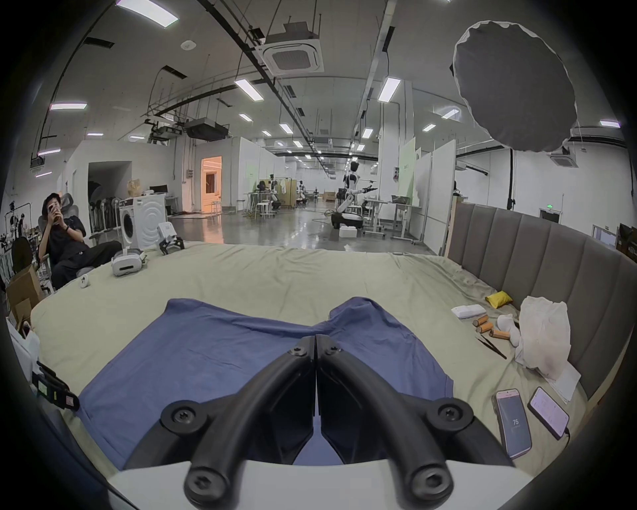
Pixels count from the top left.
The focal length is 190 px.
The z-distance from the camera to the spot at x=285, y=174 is 678.2 centimetres.
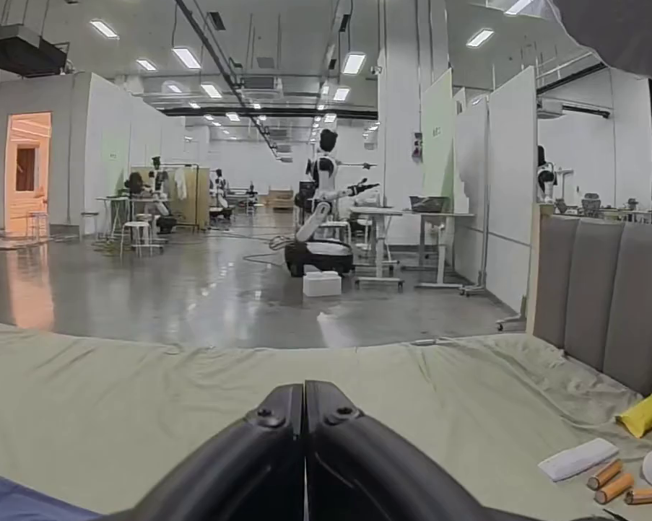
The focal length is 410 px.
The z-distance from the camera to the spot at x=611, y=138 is 661.4 centimetres.
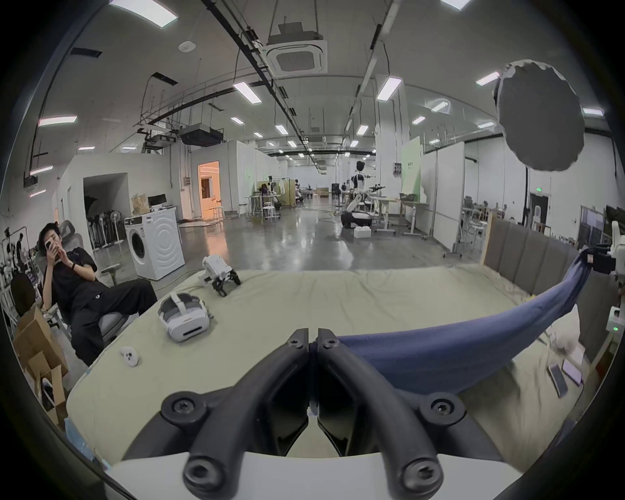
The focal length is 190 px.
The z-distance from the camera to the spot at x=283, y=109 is 465.1 centimetres.
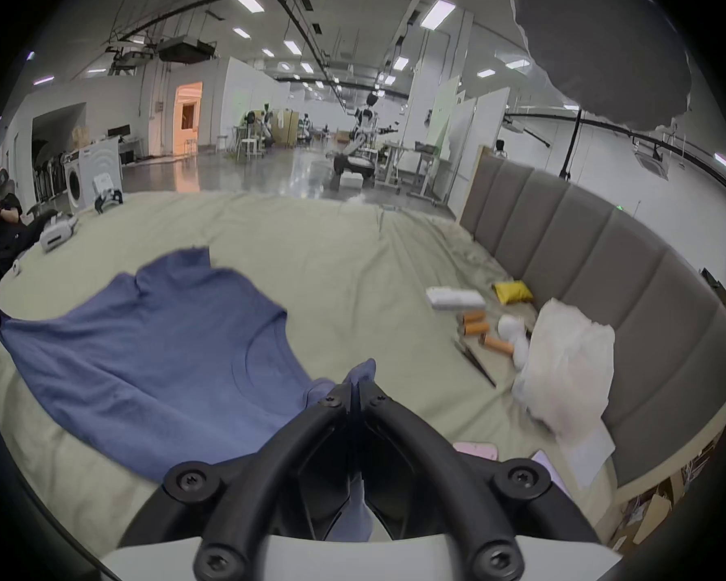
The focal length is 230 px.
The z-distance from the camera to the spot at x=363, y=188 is 325.3 centimetres.
